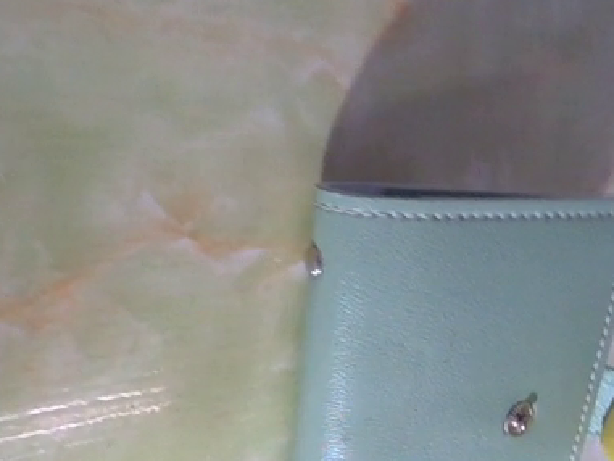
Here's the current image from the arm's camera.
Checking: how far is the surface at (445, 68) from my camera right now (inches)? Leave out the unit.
6.1
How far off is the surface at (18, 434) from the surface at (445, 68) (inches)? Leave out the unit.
4.7
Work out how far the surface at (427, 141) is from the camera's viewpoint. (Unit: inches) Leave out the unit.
6.2
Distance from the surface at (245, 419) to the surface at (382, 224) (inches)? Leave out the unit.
2.1
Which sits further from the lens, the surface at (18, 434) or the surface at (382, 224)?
surface at (382, 224)
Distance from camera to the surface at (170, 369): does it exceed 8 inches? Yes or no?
no
